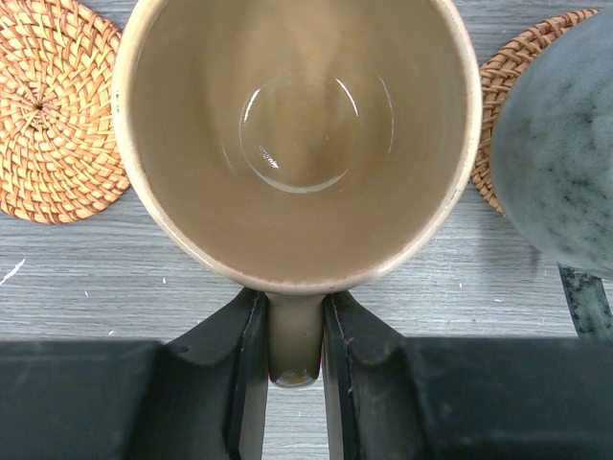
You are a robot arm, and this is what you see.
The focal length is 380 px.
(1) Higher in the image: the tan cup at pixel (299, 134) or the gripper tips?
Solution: The tan cup at pixel (299, 134) is higher in the image.
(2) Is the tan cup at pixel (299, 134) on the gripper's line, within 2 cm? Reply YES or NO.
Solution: NO
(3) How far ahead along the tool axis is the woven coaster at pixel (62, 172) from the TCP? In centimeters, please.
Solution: Something like 5.7 cm.
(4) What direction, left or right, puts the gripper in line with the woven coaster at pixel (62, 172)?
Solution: Left!
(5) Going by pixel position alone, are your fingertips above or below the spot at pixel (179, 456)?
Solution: The fingertips appear above the spot at pixel (179, 456) in the photo.
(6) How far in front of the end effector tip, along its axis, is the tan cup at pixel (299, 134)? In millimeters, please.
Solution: 47 mm or so.
